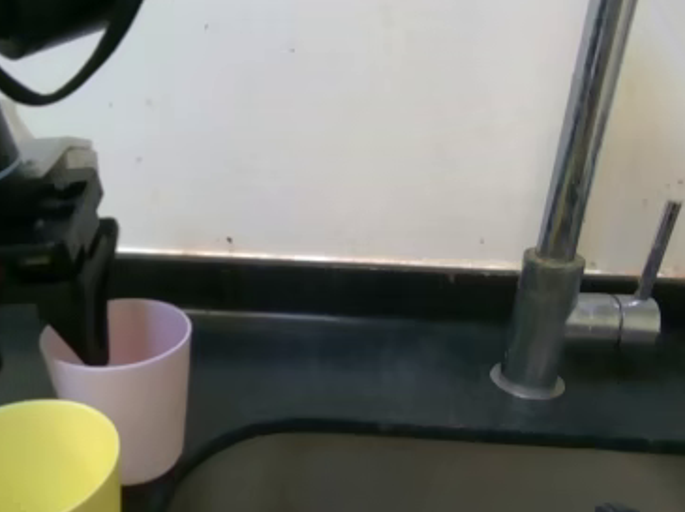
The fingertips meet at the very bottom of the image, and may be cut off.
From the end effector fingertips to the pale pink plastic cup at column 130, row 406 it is 0.214 m.
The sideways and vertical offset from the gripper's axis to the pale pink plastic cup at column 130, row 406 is 0.081 m left and 0.105 m down.
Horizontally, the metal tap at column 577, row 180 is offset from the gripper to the right.
